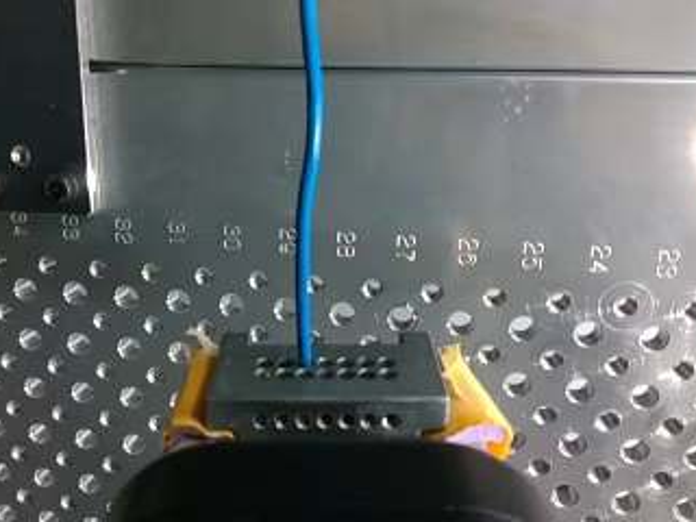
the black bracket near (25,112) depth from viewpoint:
8.6 inches.
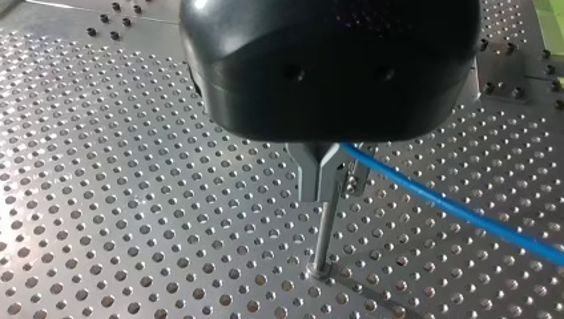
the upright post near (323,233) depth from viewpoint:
10.2 inches.
